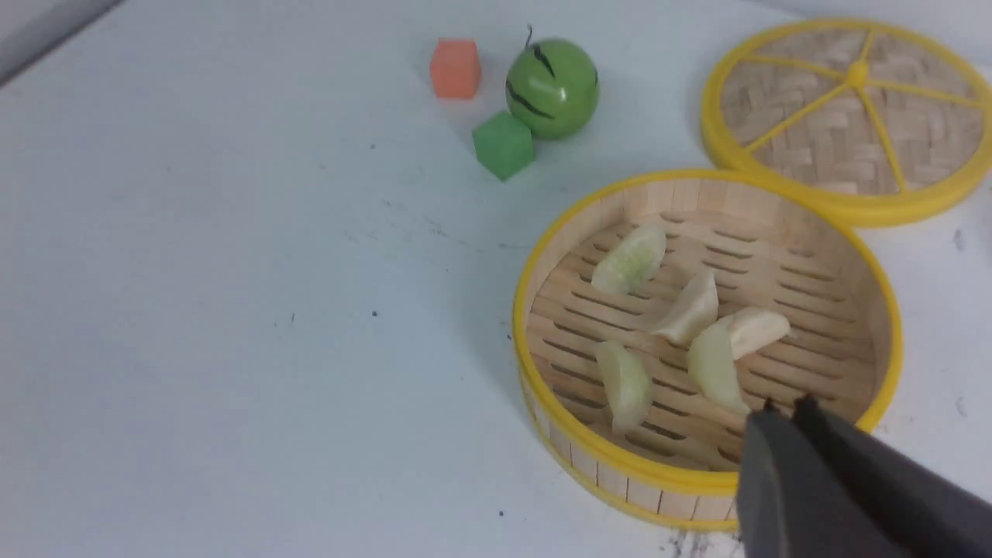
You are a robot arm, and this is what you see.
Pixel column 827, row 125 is 1.3 inches above the table.
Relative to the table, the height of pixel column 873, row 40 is 1.3 inches.
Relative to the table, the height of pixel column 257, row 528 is 0.0 inches.
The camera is 16.4 inches above the table.
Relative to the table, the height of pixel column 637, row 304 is 1.1 inches.
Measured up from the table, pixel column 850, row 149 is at 1.1 inches.
